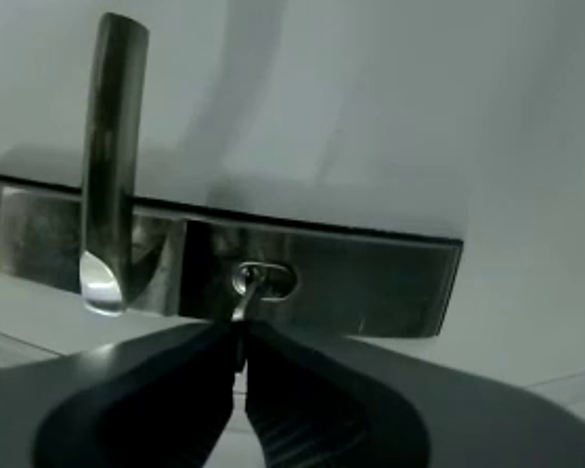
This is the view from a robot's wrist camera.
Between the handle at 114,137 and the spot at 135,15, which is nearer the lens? The handle at 114,137.
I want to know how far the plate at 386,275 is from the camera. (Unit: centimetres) About 19.9 centimetres.
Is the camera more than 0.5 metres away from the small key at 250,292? No.
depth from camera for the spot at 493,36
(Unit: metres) About 0.175 metres.
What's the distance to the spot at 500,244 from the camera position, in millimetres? About 215 millimetres.
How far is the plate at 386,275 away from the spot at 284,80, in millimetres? About 134 millimetres.
